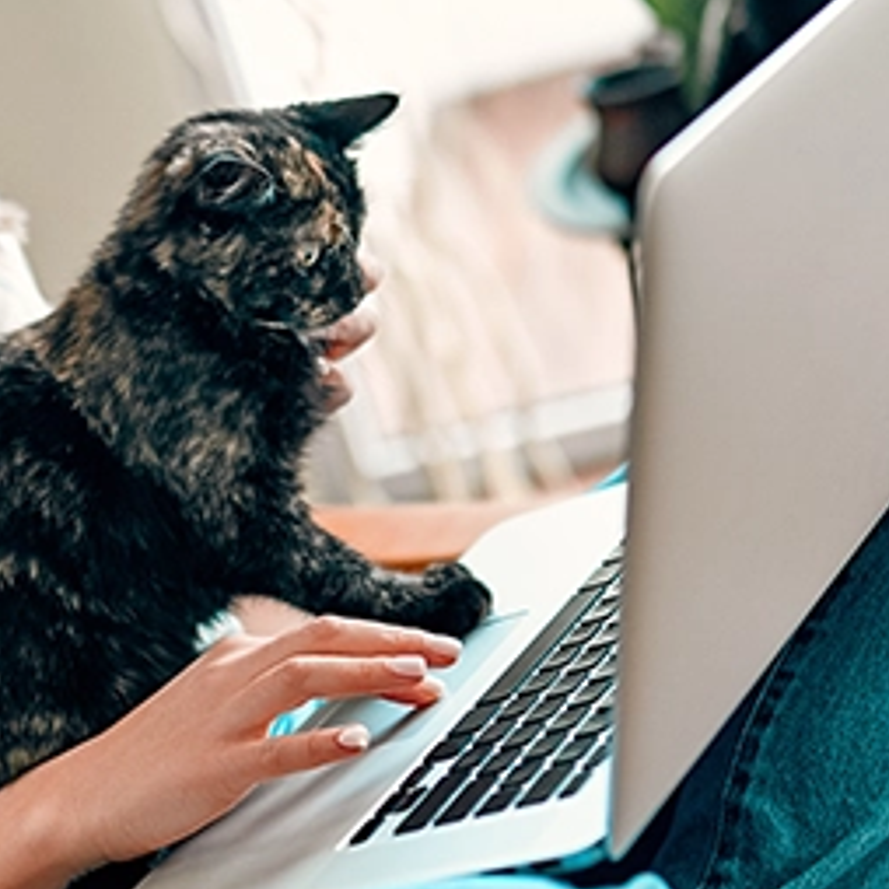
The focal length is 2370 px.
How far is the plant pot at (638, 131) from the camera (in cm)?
221.7
